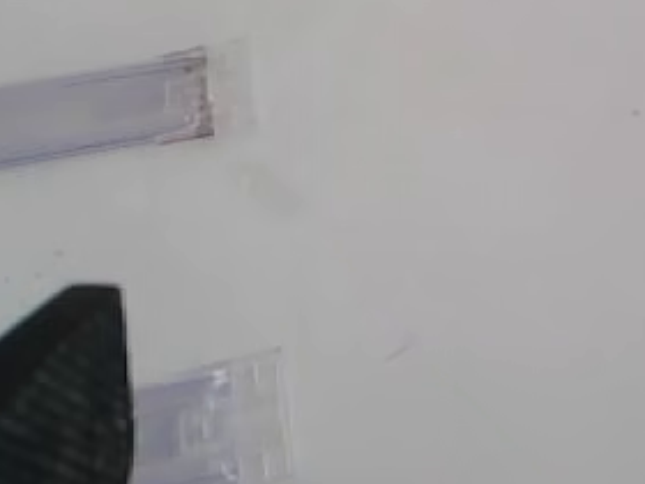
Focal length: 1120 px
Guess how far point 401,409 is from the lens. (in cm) about 33.5 centimeters
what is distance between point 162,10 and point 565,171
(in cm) about 16.6 centimeters
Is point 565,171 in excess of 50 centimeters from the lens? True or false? false
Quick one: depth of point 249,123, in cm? about 39.5 centimeters
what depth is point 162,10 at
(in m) about 0.428 meters
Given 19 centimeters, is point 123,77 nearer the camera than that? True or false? false
